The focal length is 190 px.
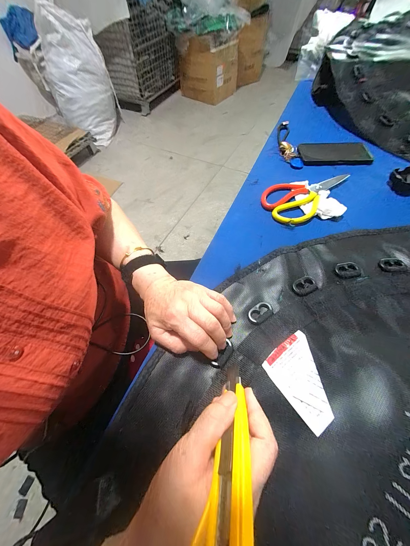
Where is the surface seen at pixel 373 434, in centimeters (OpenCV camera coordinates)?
(18.4, 17.8, 21.0)

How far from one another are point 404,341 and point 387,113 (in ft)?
2.011

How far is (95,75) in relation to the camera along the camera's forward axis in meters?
1.659

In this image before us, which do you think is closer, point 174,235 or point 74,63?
point 174,235

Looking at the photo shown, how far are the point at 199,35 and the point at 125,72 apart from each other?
81.1 centimetres

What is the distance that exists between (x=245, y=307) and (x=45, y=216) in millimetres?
268

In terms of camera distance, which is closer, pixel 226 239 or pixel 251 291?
pixel 251 291

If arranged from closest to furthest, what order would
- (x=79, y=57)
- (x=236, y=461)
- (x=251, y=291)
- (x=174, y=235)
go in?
(x=236, y=461) < (x=251, y=291) < (x=174, y=235) < (x=79, y=57)

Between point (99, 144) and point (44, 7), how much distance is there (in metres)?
0.829

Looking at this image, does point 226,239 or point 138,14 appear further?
point 138,14

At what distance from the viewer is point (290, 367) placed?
0.838ft

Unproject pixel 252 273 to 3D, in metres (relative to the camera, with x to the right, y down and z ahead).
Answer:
(0.081, 0.000, 0.327)

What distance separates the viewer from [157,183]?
1678 mm

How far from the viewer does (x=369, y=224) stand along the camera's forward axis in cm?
37.7

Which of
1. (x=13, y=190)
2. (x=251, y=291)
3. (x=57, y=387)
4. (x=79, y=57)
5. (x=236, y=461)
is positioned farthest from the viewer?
(x=79, y=57)

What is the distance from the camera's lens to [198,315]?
0.793 feet

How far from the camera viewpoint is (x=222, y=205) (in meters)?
1.431

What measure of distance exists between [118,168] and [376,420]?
2167mm

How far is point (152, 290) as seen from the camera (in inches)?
11.38

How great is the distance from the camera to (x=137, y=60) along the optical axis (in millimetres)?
1841

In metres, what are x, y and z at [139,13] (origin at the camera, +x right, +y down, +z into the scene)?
(-0.566, -2.260, 1.665)

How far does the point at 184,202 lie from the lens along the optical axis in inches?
58.87

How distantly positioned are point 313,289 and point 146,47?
2.819 metres
